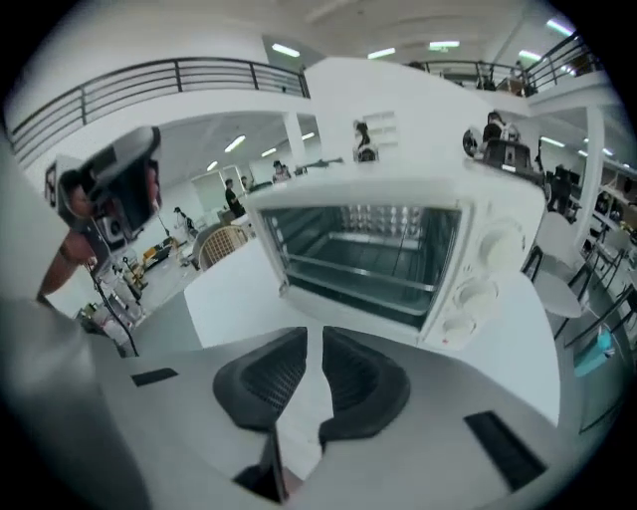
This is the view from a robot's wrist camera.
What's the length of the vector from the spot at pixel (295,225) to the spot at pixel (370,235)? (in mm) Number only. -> 219
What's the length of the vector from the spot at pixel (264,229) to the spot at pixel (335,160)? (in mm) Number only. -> 3417
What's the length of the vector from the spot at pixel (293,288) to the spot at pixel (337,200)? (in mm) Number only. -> 271
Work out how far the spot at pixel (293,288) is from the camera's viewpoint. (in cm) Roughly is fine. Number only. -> 37
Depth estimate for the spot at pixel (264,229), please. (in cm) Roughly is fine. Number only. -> 30
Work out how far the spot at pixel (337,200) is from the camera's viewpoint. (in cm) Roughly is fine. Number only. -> 16
